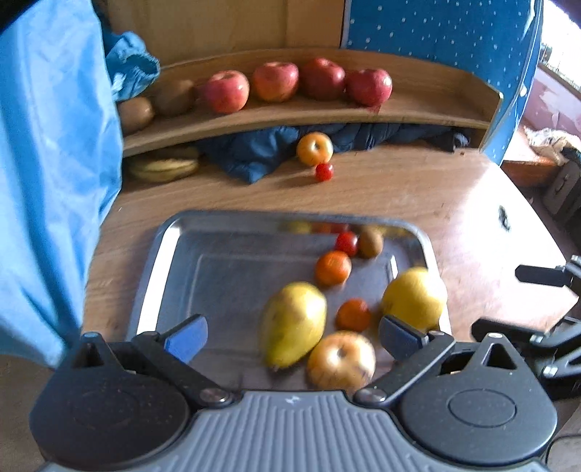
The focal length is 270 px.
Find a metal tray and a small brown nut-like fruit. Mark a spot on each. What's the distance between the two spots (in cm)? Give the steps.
Metal tray: at (212, 264), depth ≈ 26.5 cm
Small brown nut-like fruit: at (370, 238), depth ≈ 26.5 cm
Difference in the image plane ≈ 16.2 cm
Depth difference = 26.5 - 26.5 = 0.0 cm
Distance = √(difference in the image plane² + depth difference²) = √(16.2² + 0.0²) = 16.2 cm
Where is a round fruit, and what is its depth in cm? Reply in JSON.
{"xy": [416, 297], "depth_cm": 20.1}
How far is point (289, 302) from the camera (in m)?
0.197
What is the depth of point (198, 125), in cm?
30.4
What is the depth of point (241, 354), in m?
0.217
